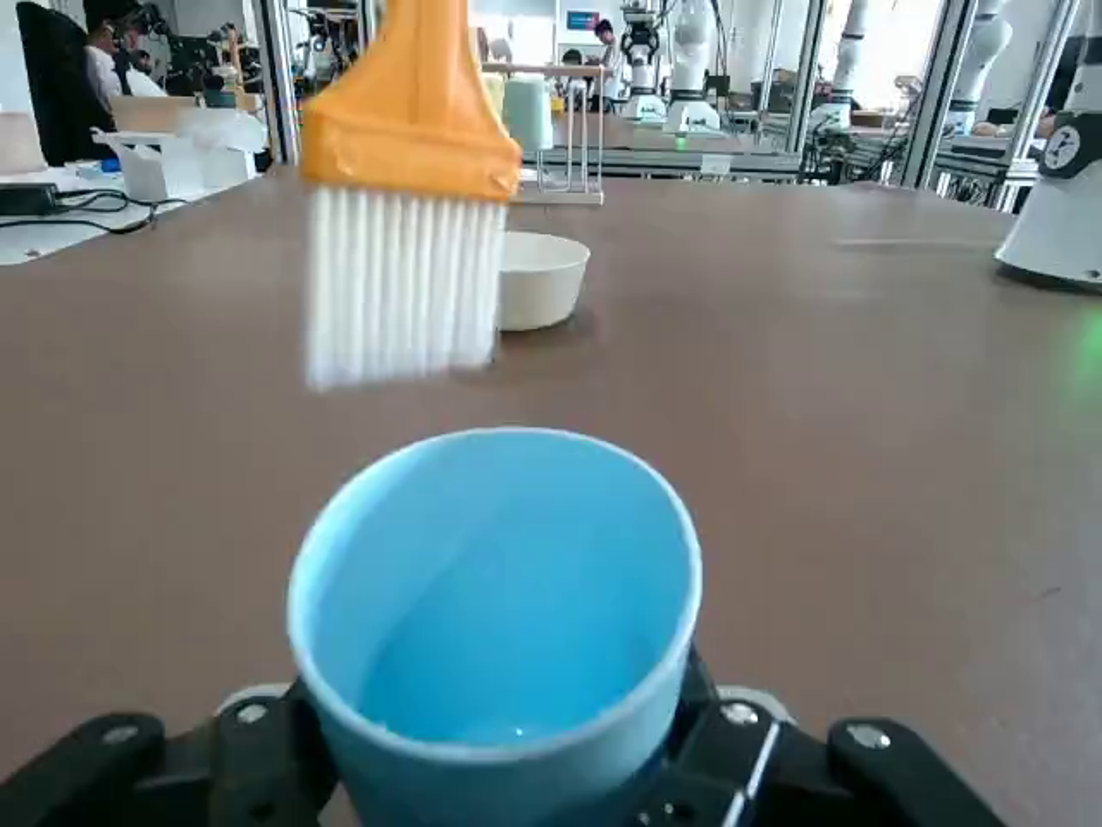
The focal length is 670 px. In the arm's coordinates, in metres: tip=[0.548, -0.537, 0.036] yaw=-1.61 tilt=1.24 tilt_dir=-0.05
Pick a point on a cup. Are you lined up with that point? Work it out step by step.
Cup: at (501, 593)
Spot straight below the gripper: (518, 639)
Offset right in the image ≈ -0.004 m
Offset up in the image ≈ 0.004 m
Image right, in the arm's axes = (cos(yaw), sin(yaw)) = (cos(-1.61), sin(-1.61)) = (-0.039, -0.999)
Image up, in the arm's axes = (-sin(yaw), cos(yaw)) = (0.999, -0.039)
Move = offset right × image right + offset up × image up = -0.004 × (-0.039, -0.999) + 0.004 × (0.999, -0.039) = (0.004, 0.004) m
Target = tip + move = (0.548, -0.537) + (0.004, 0.004) = (0.552, -0.533) m
Length of the move = √(0.004² + 0.004²) = 0.006 m
Lined up (within 0.02 m)? 0.006 < 0.02, so yes
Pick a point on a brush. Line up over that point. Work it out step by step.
Brush: at (408, 174)
Spot straight below the gripper: (518, 639)
Offset right in the image ≈ -0.032 m
Offset up in the image ≈ 0.064 m
Image right, in the arm's axes = (cos(yaw), sin(yaw)) = (cos(-1.61), sin(-1.61)) = (-0.039, -0.999)
Image up, in the arm's axes = (-sin(yaw), cos(yaw)) = (0.999, -0.039)
Move = offset right × image right + offset up × image up = -0.032 × (-0.039, -0.999) + 0.064 × (0.999, -0.039) = (0.065, 0.029) m
Target = tip + move = (0.548, -0.537) + (0.065, 0.029) = (0.613, -0.508) m
Length of the move = √(0.065² + 0.029²) = 0.071 m
Lined up before moving (within 0.02 m)? 0.071 ≥ 0.02, so no
